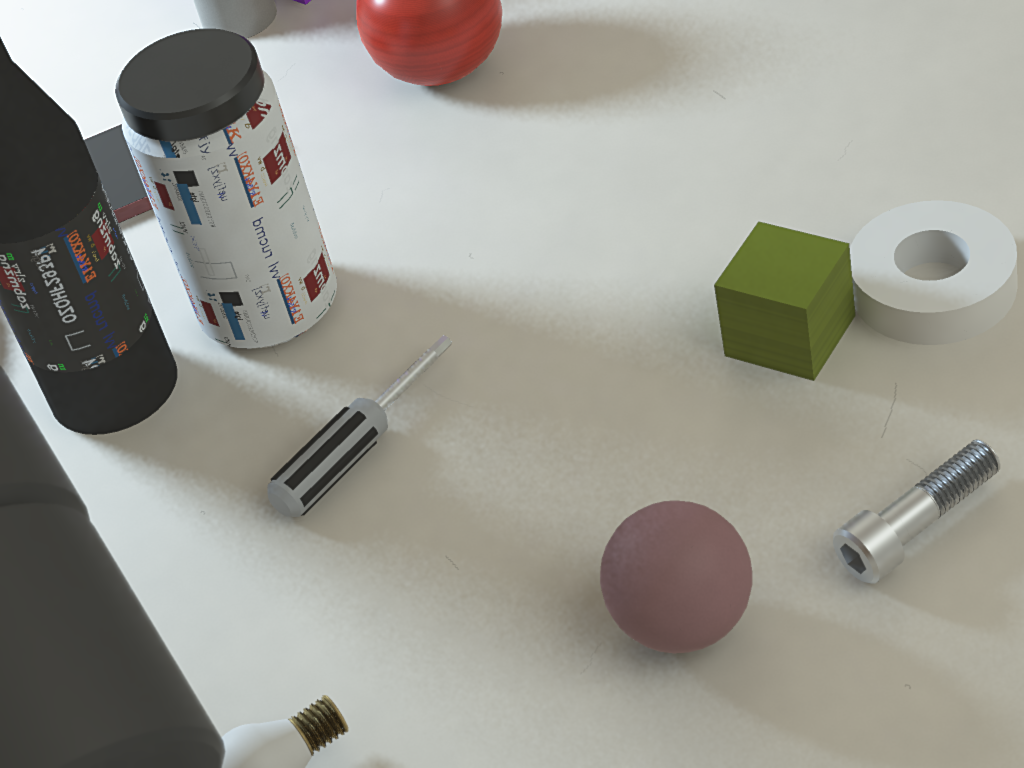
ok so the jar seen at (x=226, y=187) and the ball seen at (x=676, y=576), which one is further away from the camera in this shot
The jar.
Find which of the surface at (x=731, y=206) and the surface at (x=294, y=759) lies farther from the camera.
The surface at (x=731, y=206).
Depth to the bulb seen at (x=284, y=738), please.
~754 mm.
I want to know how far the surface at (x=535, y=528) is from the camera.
~839 mm.
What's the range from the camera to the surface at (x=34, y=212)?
~836 mm.
